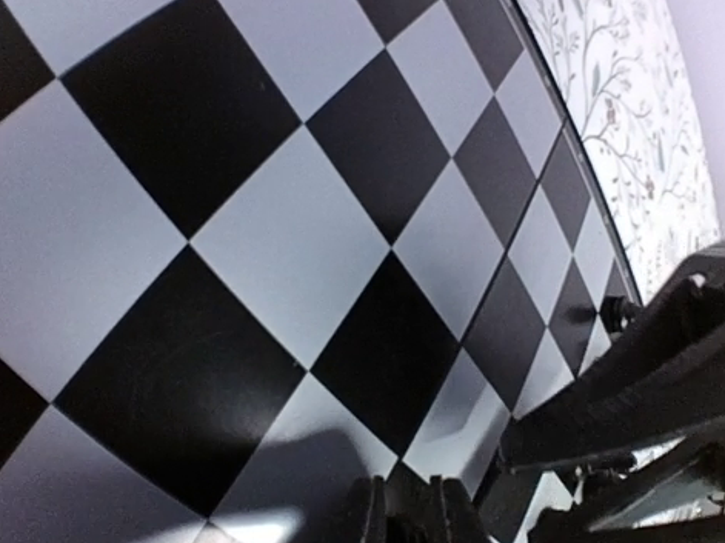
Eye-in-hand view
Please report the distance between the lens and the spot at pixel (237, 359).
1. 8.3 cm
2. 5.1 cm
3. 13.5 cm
1

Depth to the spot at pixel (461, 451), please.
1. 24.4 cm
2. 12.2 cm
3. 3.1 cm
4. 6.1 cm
2

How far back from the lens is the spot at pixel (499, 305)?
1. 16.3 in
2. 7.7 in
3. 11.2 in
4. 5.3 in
4

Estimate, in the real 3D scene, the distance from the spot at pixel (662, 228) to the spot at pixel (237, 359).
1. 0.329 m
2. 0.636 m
1

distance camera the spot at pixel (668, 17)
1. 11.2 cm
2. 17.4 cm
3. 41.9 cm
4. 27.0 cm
3

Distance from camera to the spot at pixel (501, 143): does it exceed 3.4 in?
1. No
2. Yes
2

